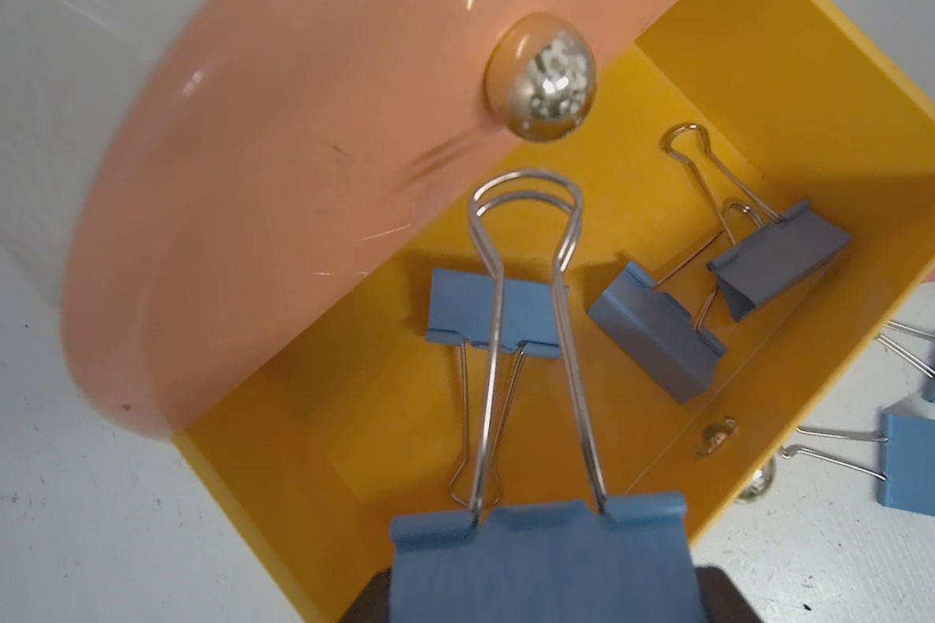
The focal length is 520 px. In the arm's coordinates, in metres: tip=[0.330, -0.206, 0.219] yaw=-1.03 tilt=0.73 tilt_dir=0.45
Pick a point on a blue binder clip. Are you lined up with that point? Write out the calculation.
Blue binder clip: pixel (540, 600)
Spot straight below the gripper: (525, 583)
Error right in the image ≈ 0.002 m
Error up in the image ≈ -0.001 m
Image right, in the arm's axes = (cos(yaw), sin(yaw)) = (cos(-1.03), sin(-1.03)) = (0.515, -0.857)
Image up, in the arm's axes = (-sin(yaw), cos(yaw)) = (0.857, 0.515)
Move = error right · image right + error up · image up = 0.002 · (0.515, -0.857) + (-0.001) · (0.857, 0.515) = (0.000, -0.002) m
Target = tip + move = (0.330, -0.206) + (0.000, -0.002) = (0.330, -0.208) m
Distance to move = √(0.000² + (-0.002)²) = 0.002 m
Lined up (within 0.02 m)? 0.002 < 0.02, so yes
